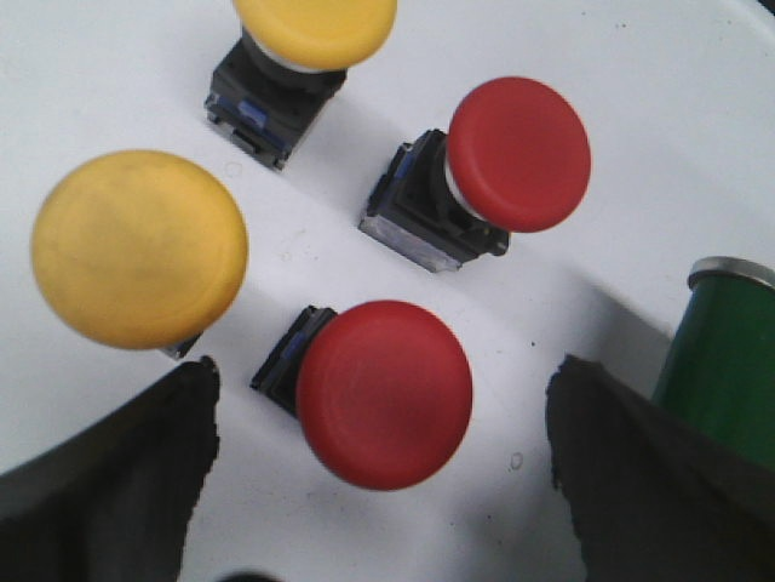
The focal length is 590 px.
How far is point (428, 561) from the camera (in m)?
0.20
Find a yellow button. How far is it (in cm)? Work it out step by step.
Pixel: (141, 237)
Opposite edges: (139, 150), (139, 348)
Apparent size = 348 - 150 = 198 px
True size ~ 3.8 cm
Depth = focal length * true size / apparent size = 590 * 3.8 / 198 = 11.3 cm
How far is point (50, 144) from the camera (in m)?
0.18
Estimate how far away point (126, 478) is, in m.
0.08
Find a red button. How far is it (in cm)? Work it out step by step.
Pixel: (383, 388)
Opposite edges: (384, 301), (384, 489)
Apparent size = 489 - 301 = 188 px
True size ~ 3.8 cm
Depth = focal length * true size / apparent size = 590 * 3.8 / 188 = 11.9 cm
